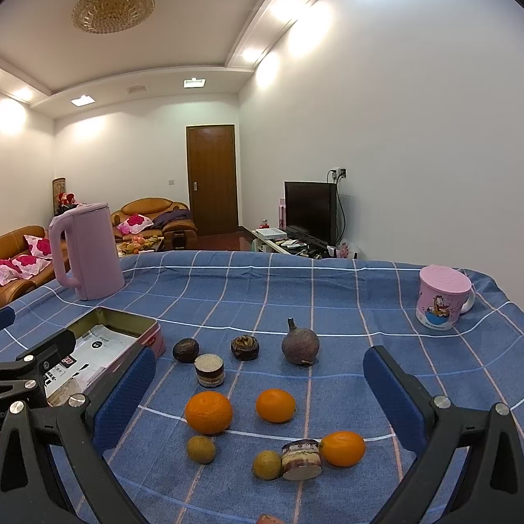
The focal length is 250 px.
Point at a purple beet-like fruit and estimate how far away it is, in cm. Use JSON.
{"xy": [300, 346], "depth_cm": 29.6}
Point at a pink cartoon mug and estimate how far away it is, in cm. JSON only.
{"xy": [447, 296], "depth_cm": 31.6}
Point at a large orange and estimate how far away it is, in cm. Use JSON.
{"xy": [209, 412], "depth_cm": 20.6}
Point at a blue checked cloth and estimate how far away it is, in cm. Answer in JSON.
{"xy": [207, 296], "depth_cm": 50.5}
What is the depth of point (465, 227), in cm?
80.2
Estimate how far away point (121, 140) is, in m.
3.482
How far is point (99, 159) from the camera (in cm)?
344.2
